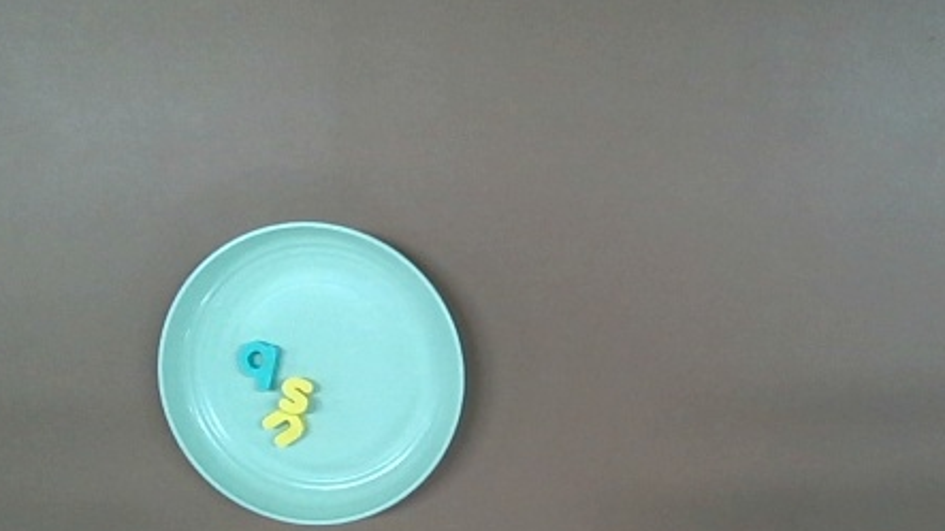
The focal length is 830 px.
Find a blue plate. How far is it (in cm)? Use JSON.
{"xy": [359, 323], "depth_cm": 54.5}
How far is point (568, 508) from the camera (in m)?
0.569
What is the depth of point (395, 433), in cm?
55.6
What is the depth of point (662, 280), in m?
0.541
